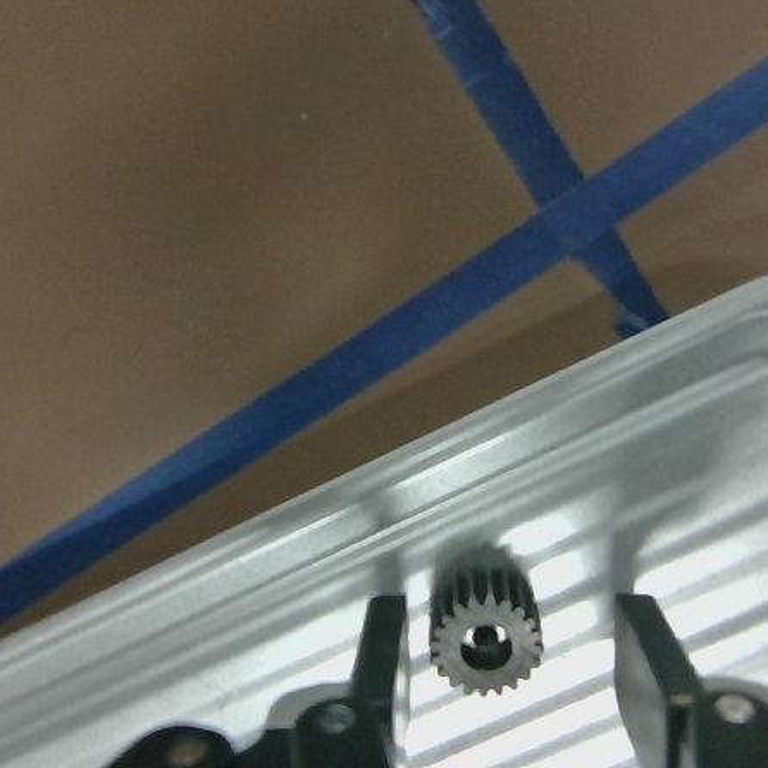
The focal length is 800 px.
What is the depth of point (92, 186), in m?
0.148
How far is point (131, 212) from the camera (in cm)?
14.9
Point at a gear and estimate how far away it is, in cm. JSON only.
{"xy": [484, 631], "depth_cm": 15.1}
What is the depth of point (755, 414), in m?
0.153
